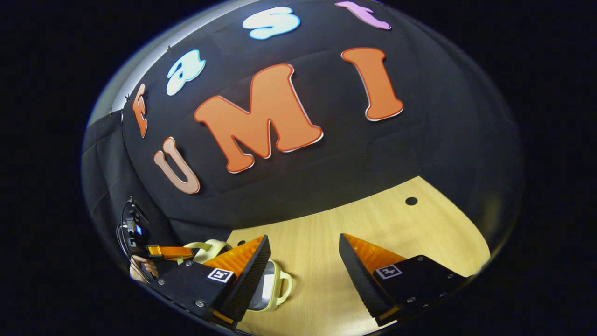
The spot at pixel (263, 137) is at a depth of 47 cm.
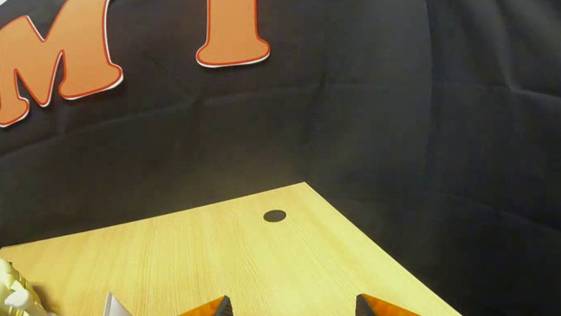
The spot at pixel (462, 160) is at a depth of 60 cm.
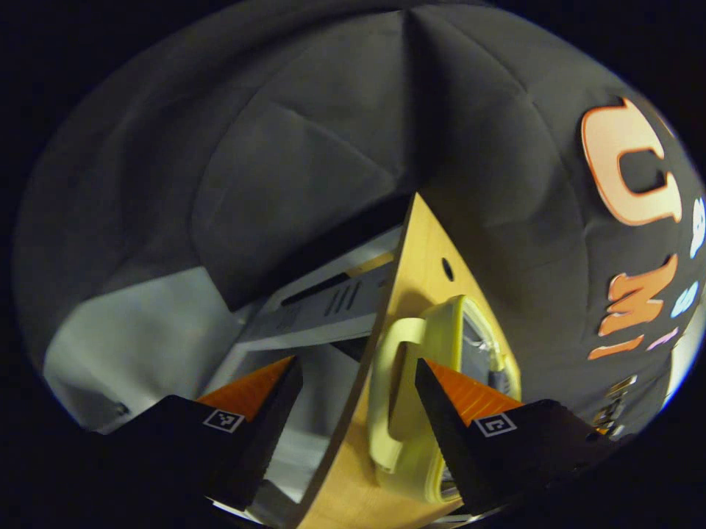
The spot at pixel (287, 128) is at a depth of 37 cm.
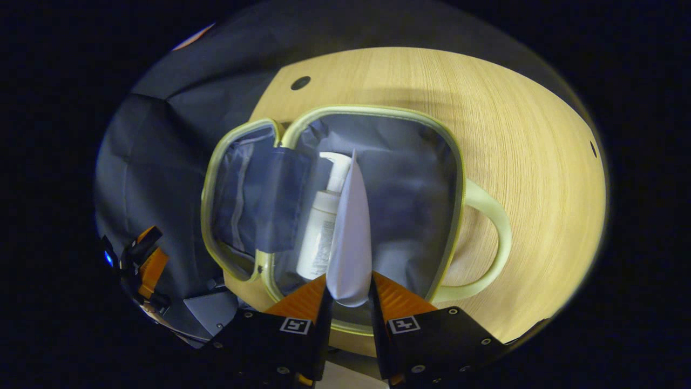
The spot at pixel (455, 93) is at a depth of 20 cm.
